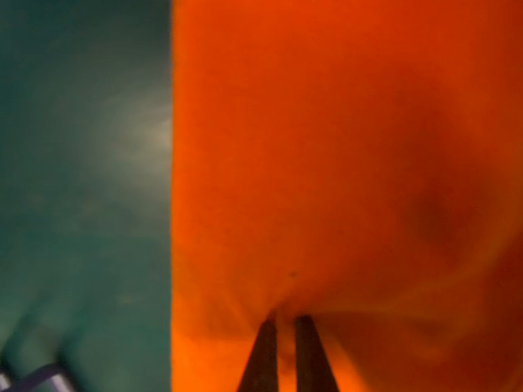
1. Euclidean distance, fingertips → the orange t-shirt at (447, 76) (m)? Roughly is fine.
0.08 metres.
